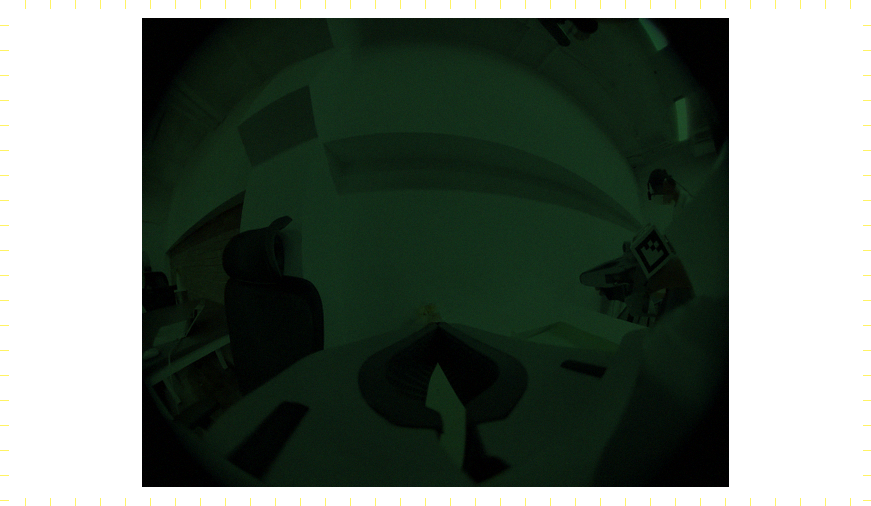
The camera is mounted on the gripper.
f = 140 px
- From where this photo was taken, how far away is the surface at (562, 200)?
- 68.6 centimeters
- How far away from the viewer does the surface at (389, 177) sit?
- 52.5 centimeters
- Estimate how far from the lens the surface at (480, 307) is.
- 59.1 centimeters
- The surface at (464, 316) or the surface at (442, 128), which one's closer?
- the surface at (442, 128)
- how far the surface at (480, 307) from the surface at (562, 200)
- 85.6 centimeters
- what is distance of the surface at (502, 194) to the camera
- 60.7 centimeters
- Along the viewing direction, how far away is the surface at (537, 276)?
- 64.6 centimeters
